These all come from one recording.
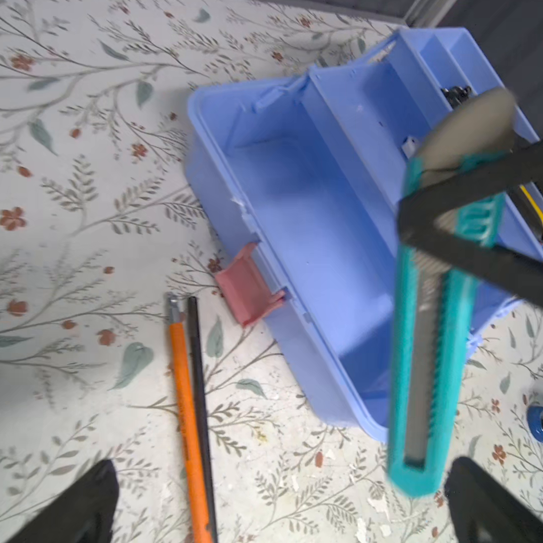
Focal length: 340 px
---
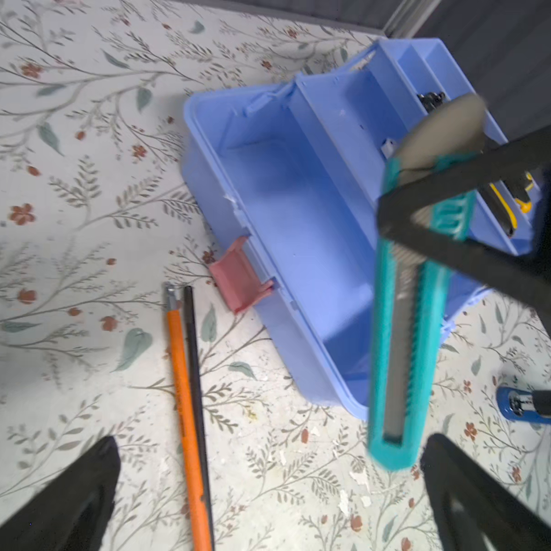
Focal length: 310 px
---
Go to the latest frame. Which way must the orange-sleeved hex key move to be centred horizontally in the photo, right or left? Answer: right
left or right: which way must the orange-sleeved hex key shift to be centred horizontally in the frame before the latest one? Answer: right
